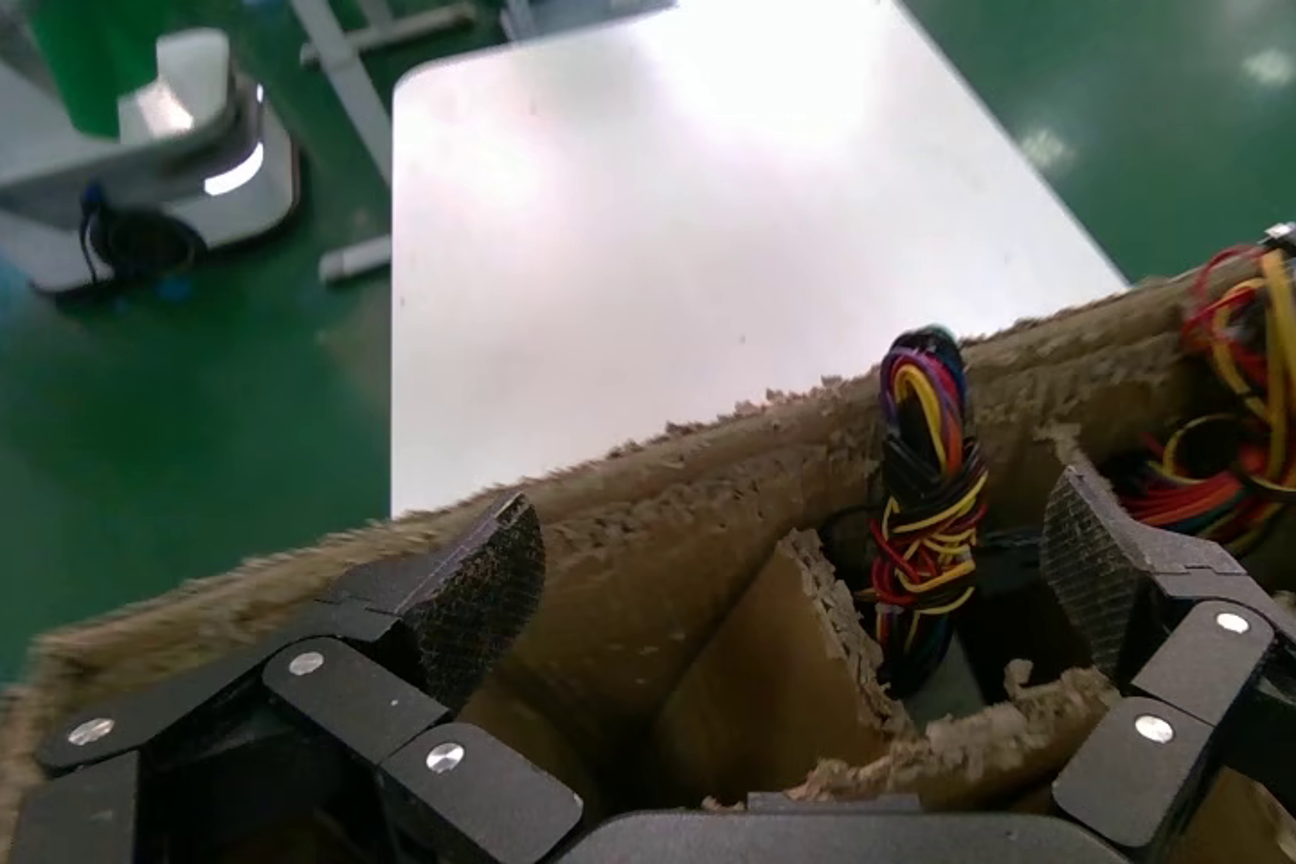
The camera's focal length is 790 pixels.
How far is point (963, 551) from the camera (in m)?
0.228
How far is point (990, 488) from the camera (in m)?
0.270
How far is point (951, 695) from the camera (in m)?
0.260
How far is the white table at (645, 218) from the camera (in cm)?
74.8
